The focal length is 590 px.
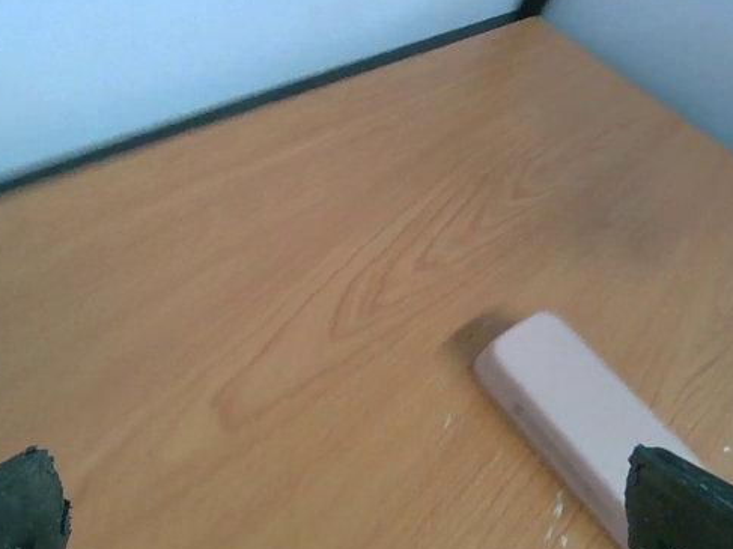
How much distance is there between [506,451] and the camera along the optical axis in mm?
365

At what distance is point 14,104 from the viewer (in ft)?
1.153

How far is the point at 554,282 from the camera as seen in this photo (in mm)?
481

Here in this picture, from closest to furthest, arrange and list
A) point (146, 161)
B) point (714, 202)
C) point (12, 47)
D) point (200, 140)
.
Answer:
point (12, 47) < point (146, 161) < point (200, 140) < point (714, 202)

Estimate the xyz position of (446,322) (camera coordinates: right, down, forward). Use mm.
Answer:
(55, 34, 415)

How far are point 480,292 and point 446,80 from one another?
0.948 feet

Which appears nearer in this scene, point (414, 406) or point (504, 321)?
point (414, 406)

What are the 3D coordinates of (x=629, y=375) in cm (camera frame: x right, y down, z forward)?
(19.3, 7.4, 44.3)

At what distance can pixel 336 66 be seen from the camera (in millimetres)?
595

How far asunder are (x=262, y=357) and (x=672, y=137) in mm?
608

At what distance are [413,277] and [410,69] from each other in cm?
28.6

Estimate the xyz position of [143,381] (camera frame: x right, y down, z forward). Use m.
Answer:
(-0.121, 0.058, 0.314)

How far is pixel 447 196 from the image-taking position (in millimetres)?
506

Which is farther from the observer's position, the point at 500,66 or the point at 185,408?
the point at 500,66

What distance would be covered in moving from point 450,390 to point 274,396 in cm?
11.5

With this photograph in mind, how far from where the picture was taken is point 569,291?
48.0cm

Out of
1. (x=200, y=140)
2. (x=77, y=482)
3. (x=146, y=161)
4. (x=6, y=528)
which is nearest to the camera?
(x=6, y=528)

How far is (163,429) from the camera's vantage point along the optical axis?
0.301 meters

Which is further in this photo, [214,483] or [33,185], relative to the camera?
[33,185]

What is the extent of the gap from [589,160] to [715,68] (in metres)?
0.262

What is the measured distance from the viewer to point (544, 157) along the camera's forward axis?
59.9 cm

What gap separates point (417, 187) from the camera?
1.638 feet
